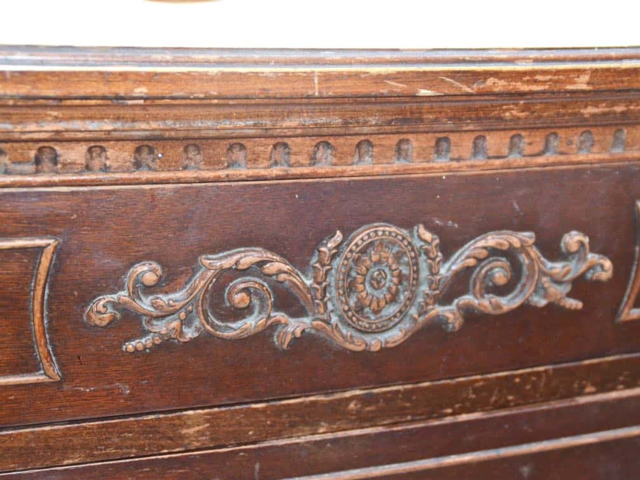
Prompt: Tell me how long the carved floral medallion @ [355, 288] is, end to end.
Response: 28.0cm

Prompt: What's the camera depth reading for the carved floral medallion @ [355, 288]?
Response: 70.6cm

